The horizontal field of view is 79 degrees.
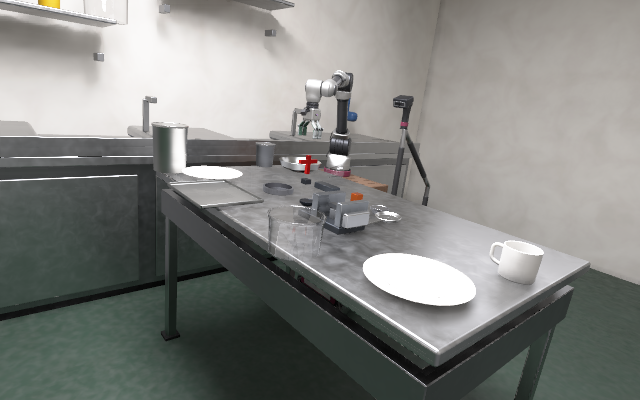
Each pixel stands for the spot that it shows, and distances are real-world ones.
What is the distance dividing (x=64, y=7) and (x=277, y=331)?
2470mm

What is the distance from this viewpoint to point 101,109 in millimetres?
2788

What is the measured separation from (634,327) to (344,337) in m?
2.93

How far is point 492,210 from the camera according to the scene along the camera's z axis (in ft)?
14.98

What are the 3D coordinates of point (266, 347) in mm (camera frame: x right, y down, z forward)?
(-291, 803, 2099)

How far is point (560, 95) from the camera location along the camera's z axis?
3.92 meters

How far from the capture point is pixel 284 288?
112.5 cm

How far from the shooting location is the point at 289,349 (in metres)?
2.10

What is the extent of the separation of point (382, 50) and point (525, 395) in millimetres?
3853

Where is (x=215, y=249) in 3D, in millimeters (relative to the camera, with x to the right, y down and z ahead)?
(-398, 188, 1468)

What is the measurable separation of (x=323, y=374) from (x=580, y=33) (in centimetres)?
397.8

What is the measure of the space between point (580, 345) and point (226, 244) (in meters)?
2.41

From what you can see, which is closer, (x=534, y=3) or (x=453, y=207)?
(x=534, y=3)

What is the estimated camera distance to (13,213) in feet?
6.36

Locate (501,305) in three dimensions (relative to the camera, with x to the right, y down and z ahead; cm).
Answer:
(43.1, 25.0, 91.6)

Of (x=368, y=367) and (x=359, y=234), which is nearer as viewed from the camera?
(x=368, y=367)

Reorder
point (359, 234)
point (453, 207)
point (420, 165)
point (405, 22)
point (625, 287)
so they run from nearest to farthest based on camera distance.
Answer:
point (359, 234)
point (420, 165)
point (625, 287)
point (405, 22)
point (453, 207)

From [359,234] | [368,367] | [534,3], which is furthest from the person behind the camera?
[534,3]

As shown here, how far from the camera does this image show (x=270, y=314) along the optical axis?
7.911ft

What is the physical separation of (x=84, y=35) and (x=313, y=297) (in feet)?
8.55

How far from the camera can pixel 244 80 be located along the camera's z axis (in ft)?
11.26

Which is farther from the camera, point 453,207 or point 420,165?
point 453,207

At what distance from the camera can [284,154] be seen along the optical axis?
112.24 inches
